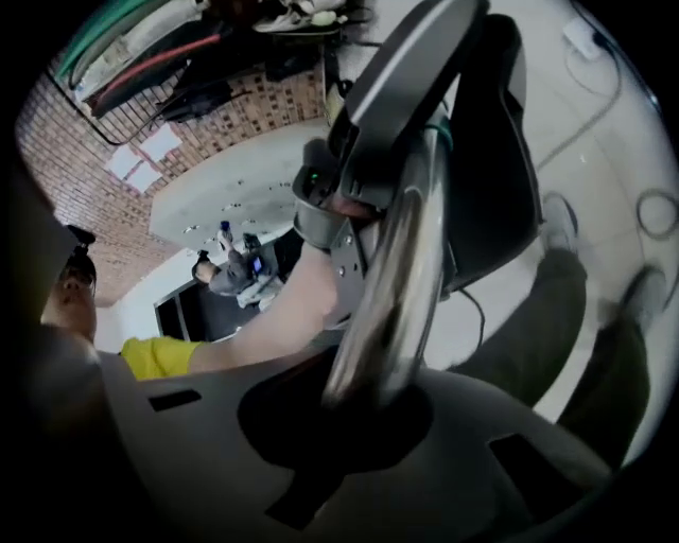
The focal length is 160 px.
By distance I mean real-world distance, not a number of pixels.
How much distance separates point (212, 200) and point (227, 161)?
1.067ft

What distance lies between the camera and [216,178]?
893 millimetres

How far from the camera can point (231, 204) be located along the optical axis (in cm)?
104.4

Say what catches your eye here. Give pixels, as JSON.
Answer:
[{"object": "yellow sleeve", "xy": [159, 355]}, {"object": "shiny metal mop handle", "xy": [395, 270]}]

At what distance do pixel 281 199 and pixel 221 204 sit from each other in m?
0.495

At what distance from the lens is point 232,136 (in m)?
0.854

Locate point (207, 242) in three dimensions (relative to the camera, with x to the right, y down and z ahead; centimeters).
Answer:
(-123.8, -24.4, 121.8)

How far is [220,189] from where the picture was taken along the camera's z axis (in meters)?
0.881

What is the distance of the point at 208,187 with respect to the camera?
88.2 cm

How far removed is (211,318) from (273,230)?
1.432 metres

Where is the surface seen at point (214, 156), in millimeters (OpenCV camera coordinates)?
(-995, -885, 907)

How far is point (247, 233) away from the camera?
1428 mm

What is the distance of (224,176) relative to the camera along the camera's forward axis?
0.892m

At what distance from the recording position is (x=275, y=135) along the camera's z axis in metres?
0.950

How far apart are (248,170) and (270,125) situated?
17.93 inches
